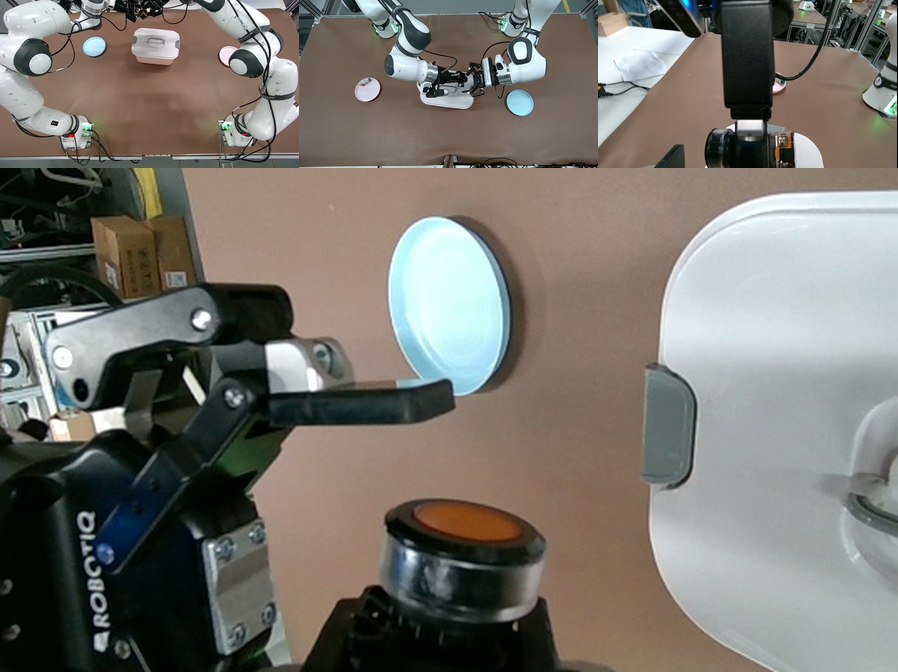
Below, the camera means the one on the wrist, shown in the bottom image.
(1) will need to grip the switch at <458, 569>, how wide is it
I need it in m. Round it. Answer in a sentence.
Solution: The width across the switch at <458, 569> works out to 0.03 m.
